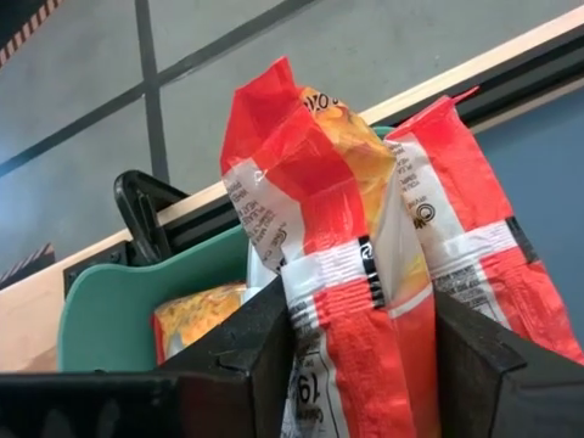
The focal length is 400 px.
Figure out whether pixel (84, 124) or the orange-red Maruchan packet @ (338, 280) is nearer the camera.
orange-red Maruchan packet @ (338, 280)
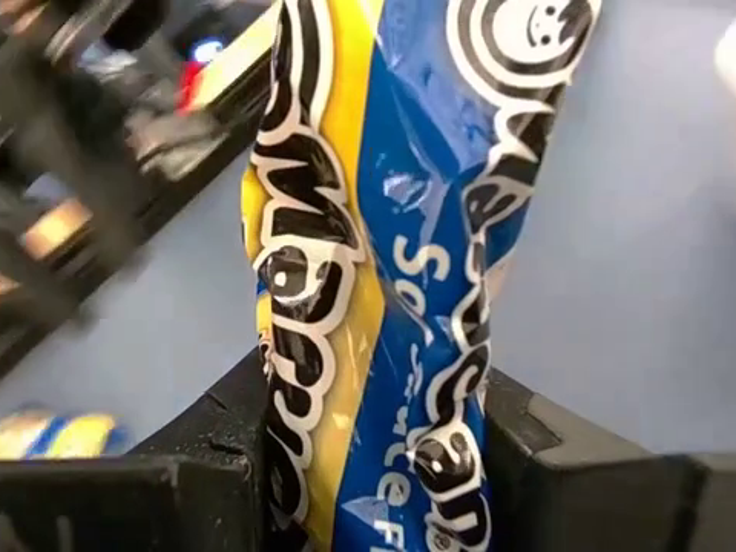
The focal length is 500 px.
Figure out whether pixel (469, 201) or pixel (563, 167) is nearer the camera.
pixel (469, 201)
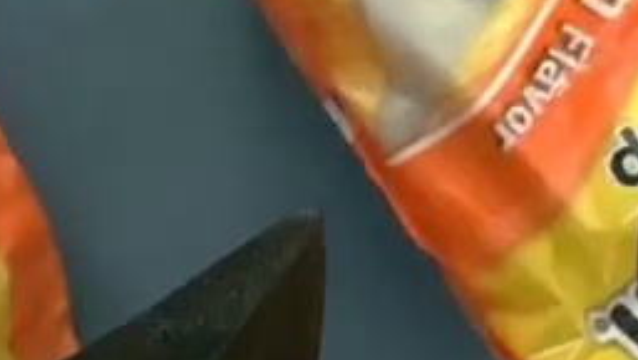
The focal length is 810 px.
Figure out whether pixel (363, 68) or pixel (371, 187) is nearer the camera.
pixel (363, 68)
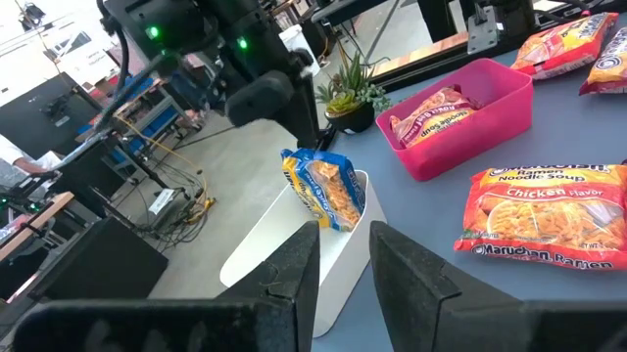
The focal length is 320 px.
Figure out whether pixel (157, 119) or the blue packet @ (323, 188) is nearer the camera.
blue packet @ (323, 188)
